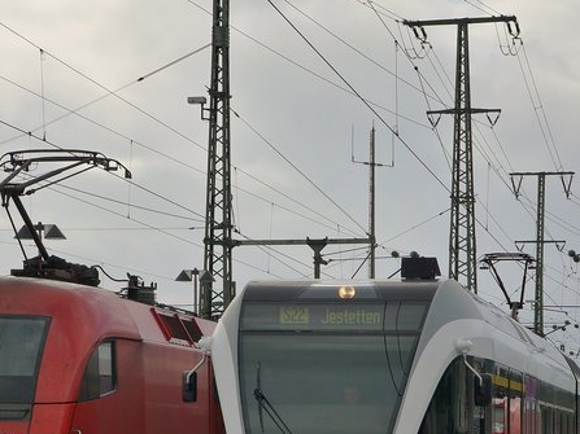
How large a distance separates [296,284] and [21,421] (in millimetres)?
2933

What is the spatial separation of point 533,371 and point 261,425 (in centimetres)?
634

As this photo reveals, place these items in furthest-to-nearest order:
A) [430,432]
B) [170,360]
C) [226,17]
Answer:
[226,17] > [170,360] > [430,432]

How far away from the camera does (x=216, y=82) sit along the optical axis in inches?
997

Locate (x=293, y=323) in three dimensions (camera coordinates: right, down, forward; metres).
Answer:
(0.03, 0.96, 14.22)

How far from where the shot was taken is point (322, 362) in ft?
46.1

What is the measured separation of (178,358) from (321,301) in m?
4.33

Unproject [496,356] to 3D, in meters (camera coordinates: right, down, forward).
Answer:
(2.08, 1.42, 16.02)

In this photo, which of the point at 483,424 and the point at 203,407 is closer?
the point at 483,424

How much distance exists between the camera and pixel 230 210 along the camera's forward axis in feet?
82.0

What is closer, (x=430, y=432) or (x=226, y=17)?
(x=430, y=432)

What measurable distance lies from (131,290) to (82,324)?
276 centimetres

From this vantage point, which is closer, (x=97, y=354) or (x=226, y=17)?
(x=97, y=354)

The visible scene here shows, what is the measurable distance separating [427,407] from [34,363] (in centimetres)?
388

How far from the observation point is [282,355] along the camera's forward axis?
14.1 meters

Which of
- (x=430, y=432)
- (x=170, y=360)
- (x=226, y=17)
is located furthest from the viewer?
(x=226, y=17)

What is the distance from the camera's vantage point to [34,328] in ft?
50.0

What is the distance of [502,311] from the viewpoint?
18849 mm

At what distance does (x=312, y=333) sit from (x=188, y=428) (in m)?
4.90

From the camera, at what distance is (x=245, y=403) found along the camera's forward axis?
1405 cm

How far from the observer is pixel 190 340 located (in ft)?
63.0

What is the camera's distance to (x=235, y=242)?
26.0m

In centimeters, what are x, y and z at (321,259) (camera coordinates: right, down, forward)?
(76, 105, 3882)
